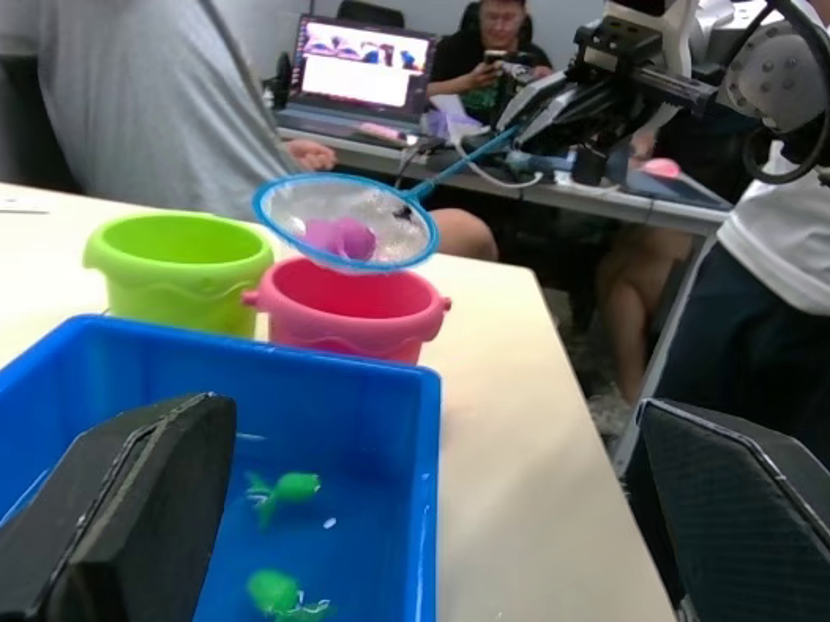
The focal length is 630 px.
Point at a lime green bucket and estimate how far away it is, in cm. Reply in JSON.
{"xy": [179, 269], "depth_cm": 36.4}
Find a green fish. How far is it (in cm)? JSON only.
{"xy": [294, 488], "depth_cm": 32.2}
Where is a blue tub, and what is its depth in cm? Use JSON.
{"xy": [354, 422], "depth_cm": 32.8}
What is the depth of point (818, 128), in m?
0.349
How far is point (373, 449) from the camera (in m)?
0.333
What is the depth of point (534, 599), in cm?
30.7
